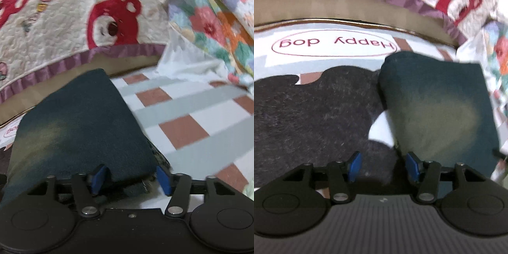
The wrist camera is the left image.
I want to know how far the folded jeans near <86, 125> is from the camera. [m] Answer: 0.169
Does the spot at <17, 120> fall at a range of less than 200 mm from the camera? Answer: No.
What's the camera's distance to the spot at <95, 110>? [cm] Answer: 18.0
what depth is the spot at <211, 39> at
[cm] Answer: 34.7
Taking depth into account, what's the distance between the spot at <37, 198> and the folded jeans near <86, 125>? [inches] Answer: 4.7
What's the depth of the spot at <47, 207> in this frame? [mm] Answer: 52
